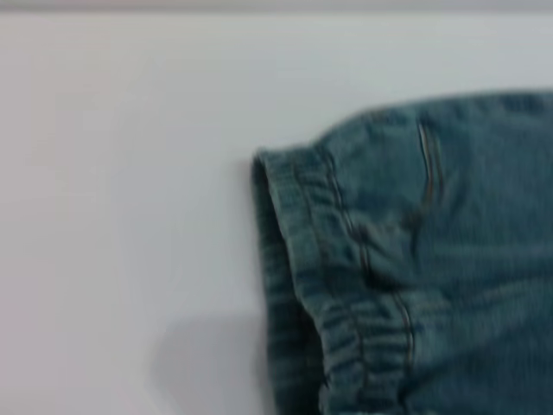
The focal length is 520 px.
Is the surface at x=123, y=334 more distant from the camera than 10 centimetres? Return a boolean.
true
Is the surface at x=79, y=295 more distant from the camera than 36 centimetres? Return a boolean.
false
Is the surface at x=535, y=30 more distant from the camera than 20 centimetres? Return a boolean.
true
